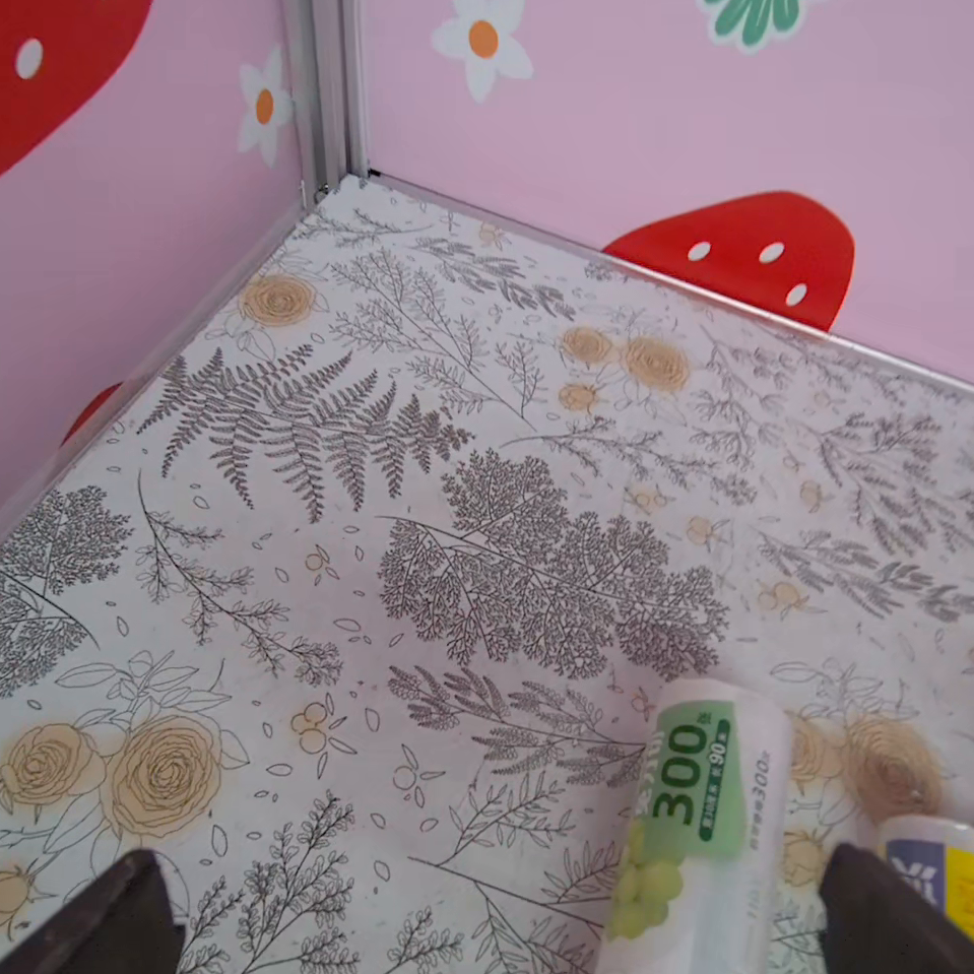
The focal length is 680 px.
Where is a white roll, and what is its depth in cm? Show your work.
Position in the image: (697, 866)
Endpoints: (619, 873), (775, 891)
Apparent size = √((775 − 619)² + (891 − 873)²) = 157 px
Physical size ≈ 4.7 cm
Depth = focal length × physical size ÷ apparent size = 680 × 4.7 ÷ 157 = 20.4 cm
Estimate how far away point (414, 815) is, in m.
0.247
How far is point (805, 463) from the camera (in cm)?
36.1
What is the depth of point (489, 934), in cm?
22.9
